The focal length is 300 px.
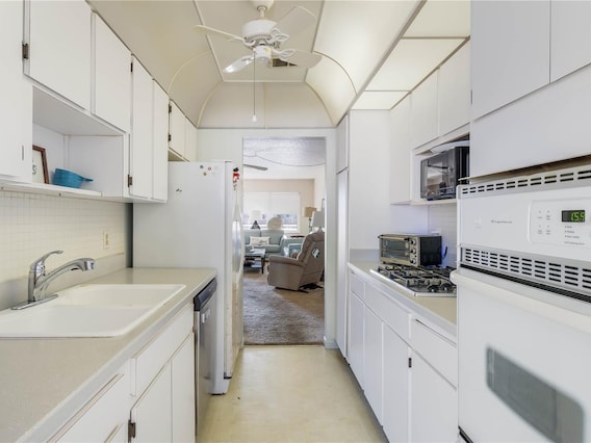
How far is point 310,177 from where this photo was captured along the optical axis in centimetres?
926

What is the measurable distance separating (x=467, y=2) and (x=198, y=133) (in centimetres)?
245

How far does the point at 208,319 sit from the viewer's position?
1978mm

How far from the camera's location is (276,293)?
16.8 feet

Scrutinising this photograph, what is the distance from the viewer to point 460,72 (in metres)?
1.60

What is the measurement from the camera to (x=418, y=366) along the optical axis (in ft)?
4.47

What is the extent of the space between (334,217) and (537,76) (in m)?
2.40

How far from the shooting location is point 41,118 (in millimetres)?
1269

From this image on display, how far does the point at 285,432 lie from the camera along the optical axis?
1875 mm

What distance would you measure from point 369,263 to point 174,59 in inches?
86.2

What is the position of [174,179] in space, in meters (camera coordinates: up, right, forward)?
(0.33, -0.95, 2.30)

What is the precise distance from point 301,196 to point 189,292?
8.19 metres

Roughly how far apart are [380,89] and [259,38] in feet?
3.04

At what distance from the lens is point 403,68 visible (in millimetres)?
1876

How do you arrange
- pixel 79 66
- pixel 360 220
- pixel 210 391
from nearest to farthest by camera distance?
1. pixel 79 66
2. pixel 210 391
3. pixel 360 220

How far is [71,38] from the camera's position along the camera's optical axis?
111cm

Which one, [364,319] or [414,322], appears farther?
[364,319]

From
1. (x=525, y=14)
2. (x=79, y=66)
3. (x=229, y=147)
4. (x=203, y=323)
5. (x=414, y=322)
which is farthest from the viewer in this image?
(x=229, y=147)

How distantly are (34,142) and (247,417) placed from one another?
6.56 ft

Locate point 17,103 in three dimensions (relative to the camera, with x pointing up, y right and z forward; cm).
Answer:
(36, -84, 87)

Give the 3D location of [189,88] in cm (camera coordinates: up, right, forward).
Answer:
(116, -93, 261)

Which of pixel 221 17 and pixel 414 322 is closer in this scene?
pixel 414 322

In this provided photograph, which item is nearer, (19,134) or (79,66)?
(19,134)
